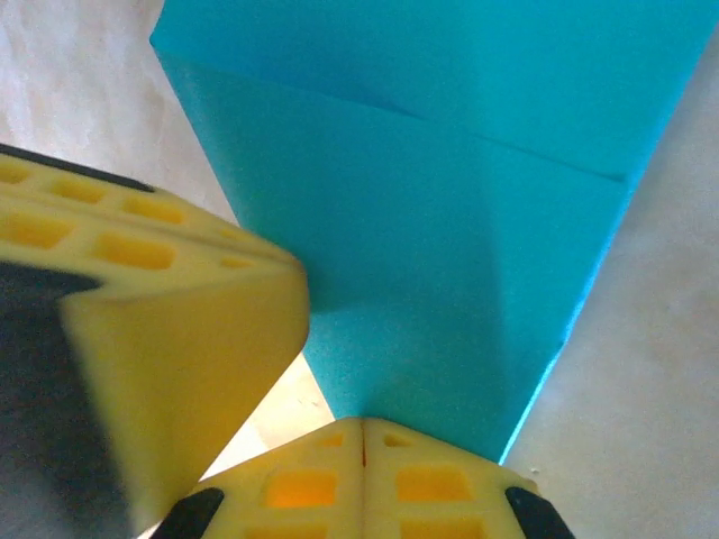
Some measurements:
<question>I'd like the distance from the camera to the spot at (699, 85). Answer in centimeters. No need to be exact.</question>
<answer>Roughly 5 centimeters</answer>
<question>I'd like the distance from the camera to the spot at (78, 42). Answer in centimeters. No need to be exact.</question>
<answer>Roughly 14 centimeters</answer>
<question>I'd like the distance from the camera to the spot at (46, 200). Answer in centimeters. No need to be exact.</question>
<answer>Roughly 6 centimeters</answer>
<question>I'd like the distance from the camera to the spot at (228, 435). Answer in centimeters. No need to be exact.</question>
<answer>Roughly 7 centimeters</answer>
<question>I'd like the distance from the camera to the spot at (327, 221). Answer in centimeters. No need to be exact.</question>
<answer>Roughly 8 centimeters</answer>
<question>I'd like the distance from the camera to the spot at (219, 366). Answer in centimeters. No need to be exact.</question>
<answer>Roughly 6 centimeters</answer>
